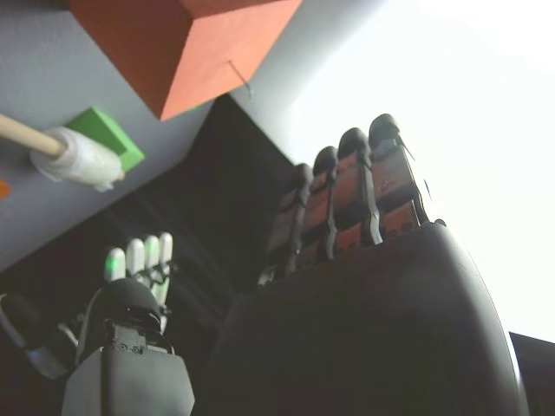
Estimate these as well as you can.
Which of the spot at x=205, y=318 or the spot at x=84, y=269 is the shorter distance from the camera? Tell me briefly.
Going with the spot at x=84, y=269.
Please tell me the depth of the spot at x=23, y=41 as seen from the camera. Roughly is fine. Tell me briefly.
20 centimetres or so.
Is the separation between the spot at x=81, y=57 and the camera under 20 centimetres? Write 1 for yes and 0 for no.
0
What's the camera's distance to the spot at x=382, y=95? Roughly is fine. Tell me briefly.
Close to 55 centimetres.
How far off is the spot at x=78, y=78 from whoever took this picture? Roughly is fine. Tell me briefly.
Around 27 centimetres.
What's the distance to the spot at x=199, y=350 from the camera position? Roughly is fine. Answer in a sentence.
It's about 72 centimetres away.
